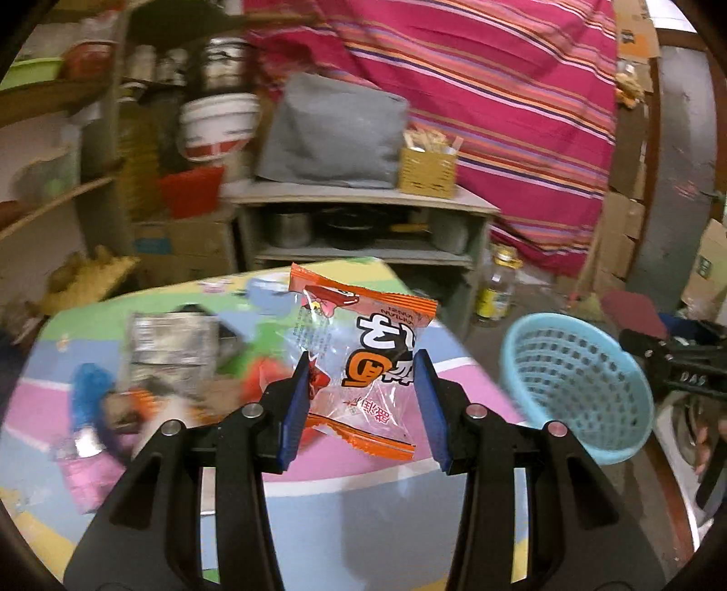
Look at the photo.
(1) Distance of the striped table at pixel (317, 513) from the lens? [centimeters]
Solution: Approx. 16.0 cm
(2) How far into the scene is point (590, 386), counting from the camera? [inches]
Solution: Approx. 13.0 in
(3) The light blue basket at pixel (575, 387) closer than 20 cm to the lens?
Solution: No
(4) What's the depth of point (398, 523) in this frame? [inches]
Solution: Approx. 6.1 in
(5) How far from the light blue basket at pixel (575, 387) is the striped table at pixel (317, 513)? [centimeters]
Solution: Approx. 44.5 cm
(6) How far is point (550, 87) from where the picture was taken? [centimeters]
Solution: Approx. 81.3 cm
